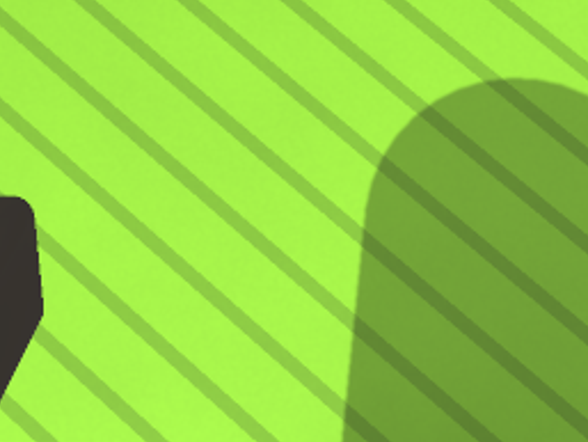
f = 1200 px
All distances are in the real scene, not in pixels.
How far is pixel (575, 161) away from pixel (76, 35)? Answer: 71 millimetres
Distance of pixel (62, 367) relative to pixel (14, 182)? Answer: 26 millimetres
Along the viewing direction, how far away is pixel (62, 367)? Answer: 164 millimetres
Estimate the distance from the camera to pixel (14, 182). Answer: 168 millimetres
Tell me how far into the scene pixel (575, 161) sits, measured from the camera. Answer: 160 millimetres
Depth of pixel (76, 35) from the viewer? Answer: 169 millimetres
